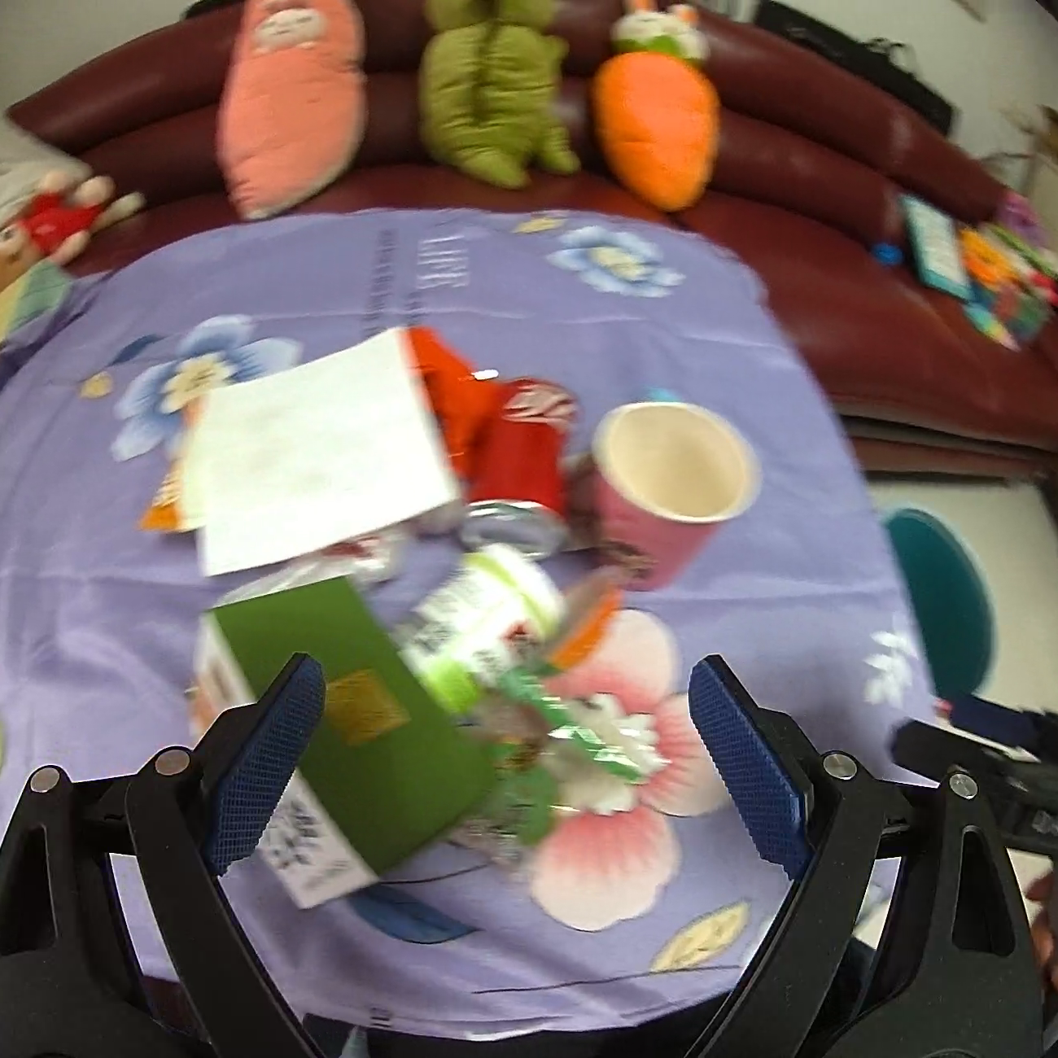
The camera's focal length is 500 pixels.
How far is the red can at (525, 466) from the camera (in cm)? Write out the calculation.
Actual size ≈ 4.4 cm
Edges: (476, 457), (560, 473)
Apparent size = sqrt((560 - 476)^2 + (473 - 457)^2) = 86 px
Distance from the camera = focal length * actual size / apparent size = 500 * 4.4 / 86 = 25.6 cm
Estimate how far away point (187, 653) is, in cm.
22.9
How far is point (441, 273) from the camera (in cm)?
41.9
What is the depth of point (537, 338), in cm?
37.9
